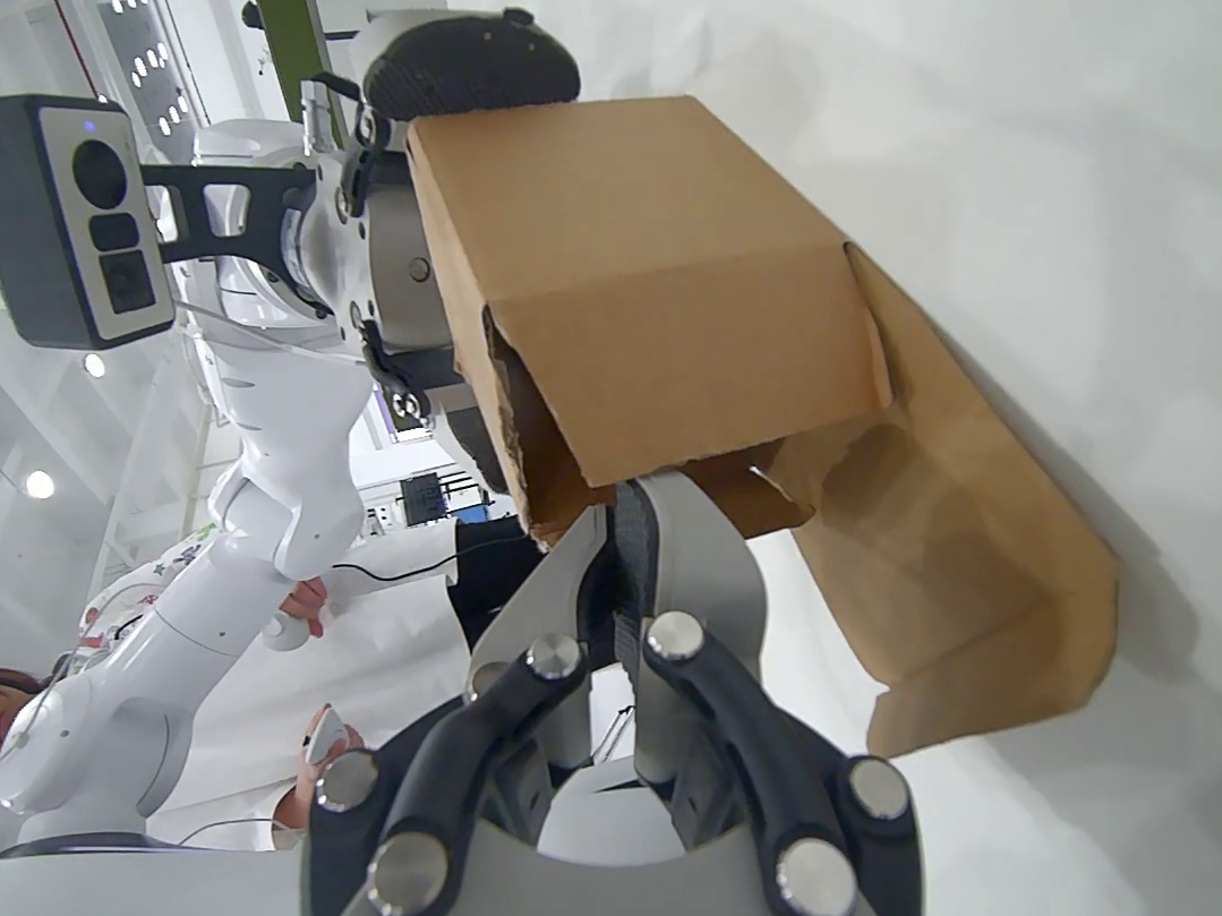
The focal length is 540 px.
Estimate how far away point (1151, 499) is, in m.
0.074
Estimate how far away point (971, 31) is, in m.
0.078
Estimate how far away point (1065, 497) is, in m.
0.087
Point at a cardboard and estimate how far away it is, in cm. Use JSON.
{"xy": [648, 304], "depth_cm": 10.7}
